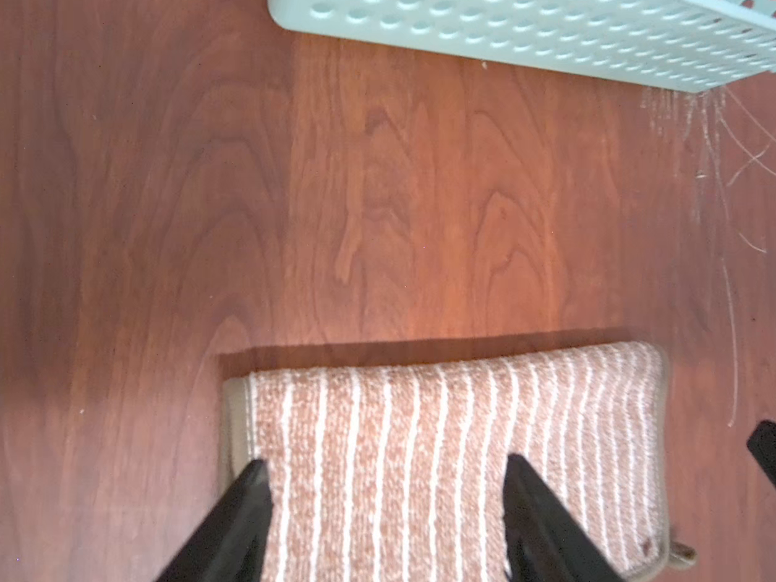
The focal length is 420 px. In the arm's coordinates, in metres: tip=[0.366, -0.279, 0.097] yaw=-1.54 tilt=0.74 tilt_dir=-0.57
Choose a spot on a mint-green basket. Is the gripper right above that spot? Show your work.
Mint-green basket: at (513, 12)
Where the gripper would land: (305, 396)
Error right in the picture ≈ 0.068 m
Error up in the picture ≈ 0.140 m
Picture right, in the arm's axes = (cos(yaw), sin(yaw)) = (cos(-1.54), sin(-1.54)) = (0.031, -1.000)
Picture up, in the arm's axes = (-sin(yaw), cos(yaw)) = (1.000, 0.031)
Move = error right * picture right + error up * picture up = 0.068 * (0.031, -1.000) + 0.140 * (1.000, 0.031) = (0.142, -0.064) m
Target = tip + move = (0.366, -0.279) + (0.142, -0.064) = (0.508, -0.343) m
Distance to move = sqrt(0.142^2 + (-0.064)^2) = 0.156 m
Lined up (within 0.02 m)? 0.156 >= 0.02, so no
